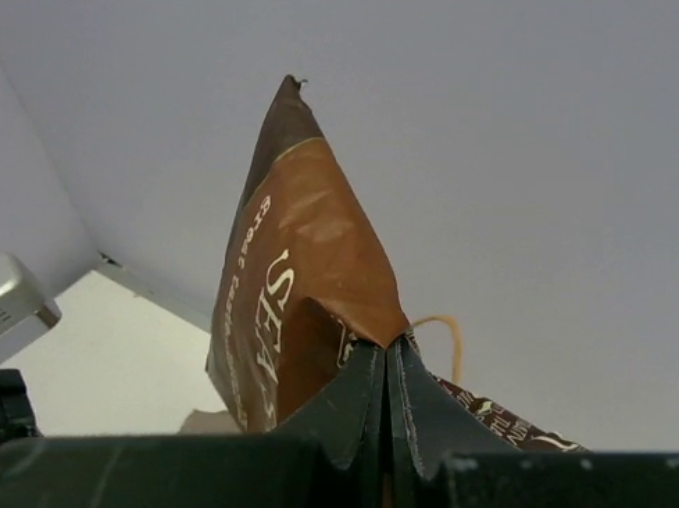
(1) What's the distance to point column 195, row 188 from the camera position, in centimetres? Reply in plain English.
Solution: It's 56.8 centimeters away.
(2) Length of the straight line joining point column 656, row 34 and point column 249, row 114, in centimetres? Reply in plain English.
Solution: ~30.0 centimeters
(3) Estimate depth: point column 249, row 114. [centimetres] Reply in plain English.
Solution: The depth is 45.2 centimeters.
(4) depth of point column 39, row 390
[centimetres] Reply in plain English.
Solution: Looks like 65.5 centimeters.
